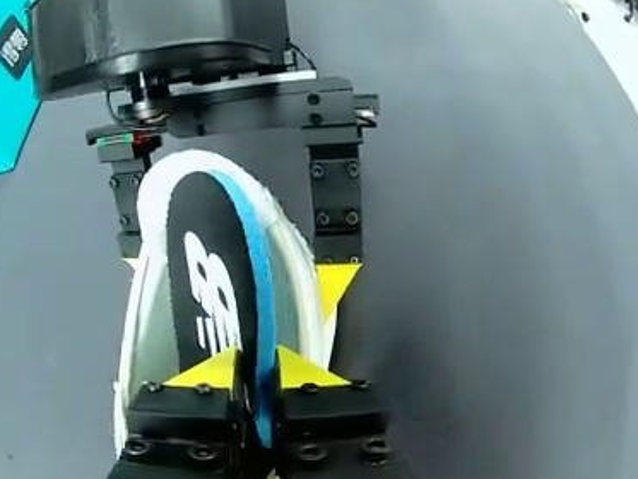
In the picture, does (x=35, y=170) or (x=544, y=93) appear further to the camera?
(x=544, y=93)

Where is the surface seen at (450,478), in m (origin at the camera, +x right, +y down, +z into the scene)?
(0.084, 0.141, 0.171)

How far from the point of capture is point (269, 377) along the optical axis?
4.10 inches

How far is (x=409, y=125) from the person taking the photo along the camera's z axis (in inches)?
9.99

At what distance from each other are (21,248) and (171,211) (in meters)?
0.218

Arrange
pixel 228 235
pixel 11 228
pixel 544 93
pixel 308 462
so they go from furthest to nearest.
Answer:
pixel 544 93 → pixel 11 228 → pixel 228 235 → pixel 308 462

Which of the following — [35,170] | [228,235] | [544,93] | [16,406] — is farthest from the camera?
[544,93]

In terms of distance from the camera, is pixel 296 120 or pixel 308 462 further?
pixel 296 120

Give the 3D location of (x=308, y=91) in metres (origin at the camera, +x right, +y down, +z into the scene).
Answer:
(-0.003, -0.052, 0.121)

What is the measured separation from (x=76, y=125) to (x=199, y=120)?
0.226 m

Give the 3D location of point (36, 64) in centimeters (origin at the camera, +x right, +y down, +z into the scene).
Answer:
(-6.9, -4.4, 6.2)

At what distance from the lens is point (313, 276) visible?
136 millimetres

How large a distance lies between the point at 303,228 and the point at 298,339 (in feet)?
0.354

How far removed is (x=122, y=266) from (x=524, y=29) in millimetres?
448

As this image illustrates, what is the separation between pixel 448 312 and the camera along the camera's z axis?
0.677 ft

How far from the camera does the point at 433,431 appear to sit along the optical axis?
7.15 inches

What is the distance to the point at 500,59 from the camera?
28.3 centimetres

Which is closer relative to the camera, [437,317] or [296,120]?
[296,120]

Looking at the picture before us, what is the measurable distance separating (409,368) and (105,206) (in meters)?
0.236

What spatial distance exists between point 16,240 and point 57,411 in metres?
0.148

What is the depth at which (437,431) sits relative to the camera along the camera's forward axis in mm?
182

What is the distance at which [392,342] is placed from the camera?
201 millimetres

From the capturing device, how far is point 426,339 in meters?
0.201
